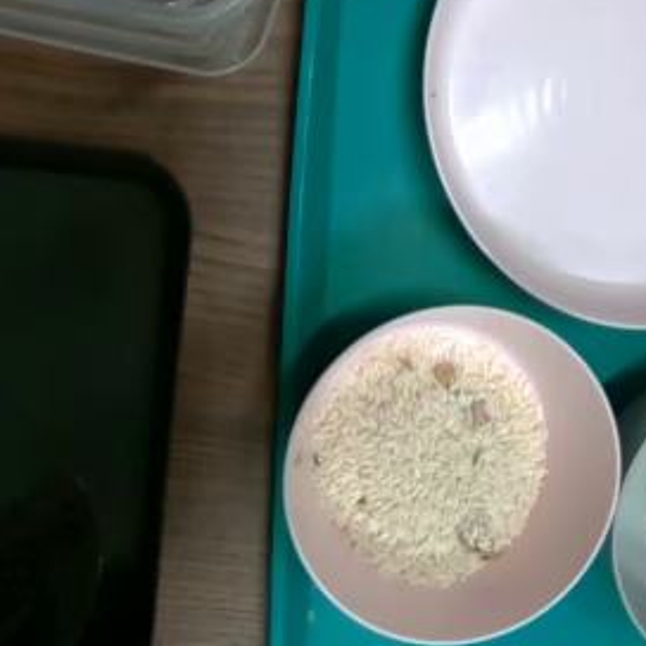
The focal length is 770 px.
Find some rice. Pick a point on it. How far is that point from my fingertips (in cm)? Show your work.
Where the fingertips would meet: pixel (372, 515), depth: about 9.5 cm
Rice: pixel (428, 445), depth: about 29.4 cm
Ahead = object depth - fingertip depth = 29.4 - 9.5 = 19.9 cm
Right of the fingertips: about 1.9 cm
Down from the fingertips: about 4.4 cm
Straight-line distance = sqrt(ahead^2 + right^2 + down^2) = sqrt(19.9^2 + 1.9^2 + 4.4^2) = 20.5 cm
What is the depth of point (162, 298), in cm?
29.0
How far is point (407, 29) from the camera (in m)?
0.303
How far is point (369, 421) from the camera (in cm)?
29.5
